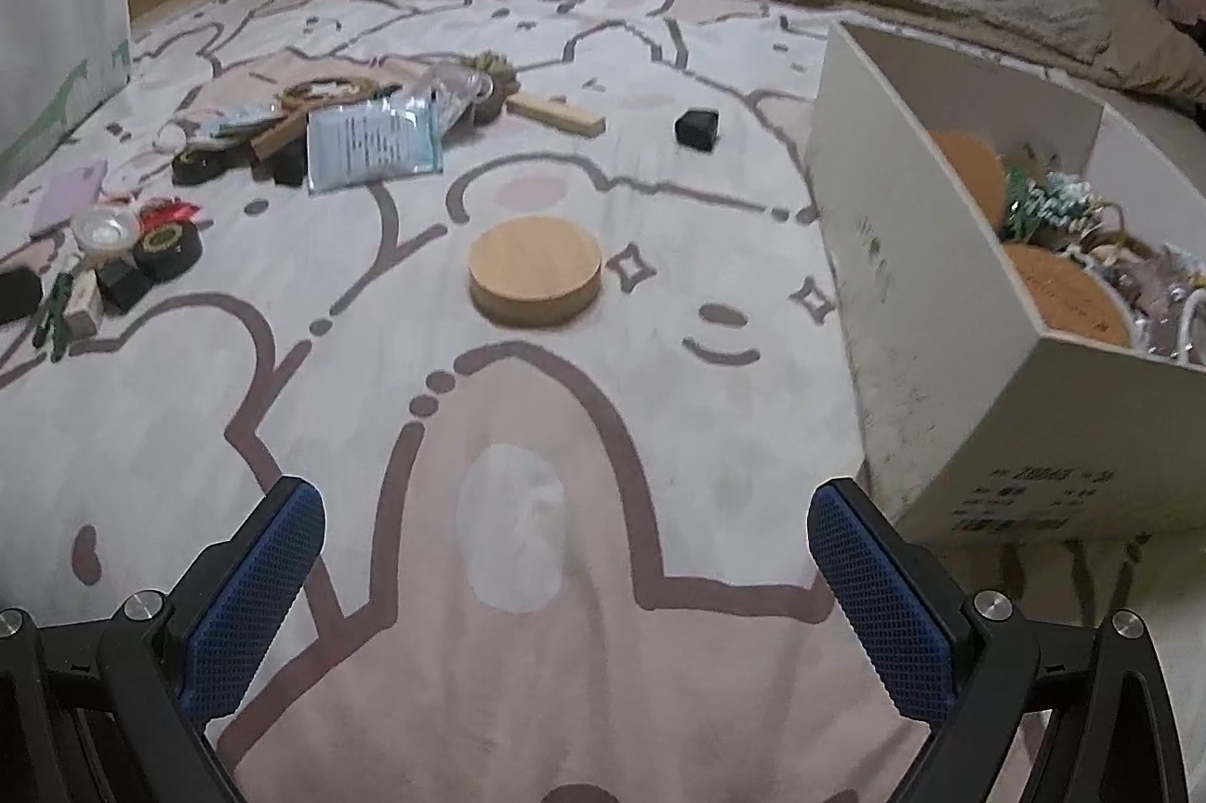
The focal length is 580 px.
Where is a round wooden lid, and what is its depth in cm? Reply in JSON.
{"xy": [535, 271], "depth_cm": 27.9}
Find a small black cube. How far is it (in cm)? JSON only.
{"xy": [700, 125], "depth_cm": 38.5}
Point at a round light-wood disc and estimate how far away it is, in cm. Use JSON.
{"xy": [979, 166], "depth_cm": 21.9}
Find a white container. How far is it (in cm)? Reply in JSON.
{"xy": [1005, 427], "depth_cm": 12.9}
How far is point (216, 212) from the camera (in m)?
0.35
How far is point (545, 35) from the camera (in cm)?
57.5
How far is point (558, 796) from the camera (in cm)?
13.1
